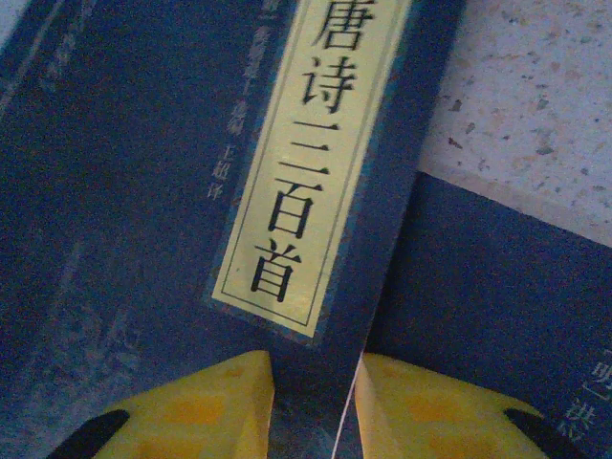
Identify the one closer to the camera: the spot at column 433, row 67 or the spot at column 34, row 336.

spot at column 433, row 67

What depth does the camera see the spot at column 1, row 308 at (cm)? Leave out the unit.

12.2

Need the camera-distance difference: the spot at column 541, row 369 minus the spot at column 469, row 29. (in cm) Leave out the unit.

-2.1

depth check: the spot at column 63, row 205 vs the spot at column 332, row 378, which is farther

spot at column 63, row 205

